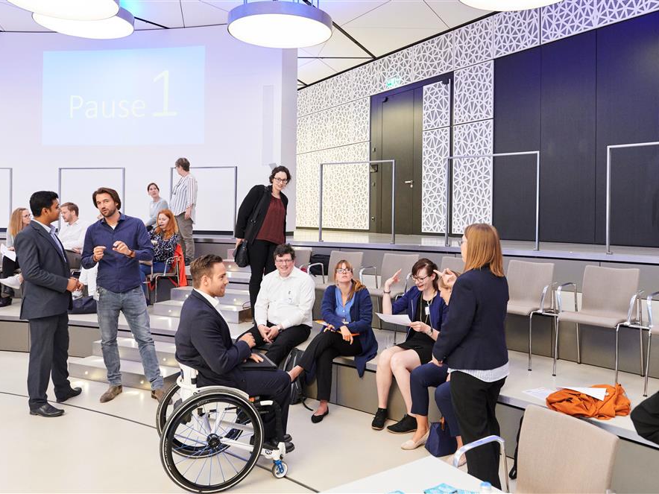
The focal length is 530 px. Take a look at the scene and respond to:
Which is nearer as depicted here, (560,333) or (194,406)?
(194,406)

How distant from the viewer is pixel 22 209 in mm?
6263

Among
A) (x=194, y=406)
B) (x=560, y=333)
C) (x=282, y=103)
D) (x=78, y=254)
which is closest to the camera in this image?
(x=194, y=406)

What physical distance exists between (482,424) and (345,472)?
948mm

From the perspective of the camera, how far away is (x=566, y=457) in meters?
1.87

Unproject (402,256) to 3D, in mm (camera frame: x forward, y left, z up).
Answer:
(5753, -796, -105)

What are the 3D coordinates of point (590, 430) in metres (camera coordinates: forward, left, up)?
(1.80, -0.89, -0.62)

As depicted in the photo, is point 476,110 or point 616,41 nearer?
point 616,41

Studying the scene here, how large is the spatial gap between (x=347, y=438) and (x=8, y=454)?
2181 mm

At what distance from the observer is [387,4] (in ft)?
26.0

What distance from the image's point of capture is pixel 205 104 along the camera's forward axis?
9.11 m

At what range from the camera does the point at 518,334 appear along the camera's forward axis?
4.80 meters

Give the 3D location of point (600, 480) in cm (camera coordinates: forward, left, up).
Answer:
(172, -88, -76)

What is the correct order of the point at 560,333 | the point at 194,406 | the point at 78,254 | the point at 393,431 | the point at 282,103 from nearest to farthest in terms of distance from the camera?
the point at 194,406, the point at 393,431, the point at 560,333, the point at 78,254, the point at 282,103

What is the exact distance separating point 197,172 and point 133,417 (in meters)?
5.77

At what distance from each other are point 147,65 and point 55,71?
1.68 m

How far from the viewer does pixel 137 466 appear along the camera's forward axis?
3.22m

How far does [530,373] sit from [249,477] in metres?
2.23

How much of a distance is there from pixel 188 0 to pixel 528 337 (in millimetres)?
6822

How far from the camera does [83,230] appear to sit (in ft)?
22.3

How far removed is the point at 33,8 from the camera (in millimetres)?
4726

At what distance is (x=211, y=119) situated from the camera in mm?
9097

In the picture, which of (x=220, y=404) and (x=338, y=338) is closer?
(x=220, y=404)
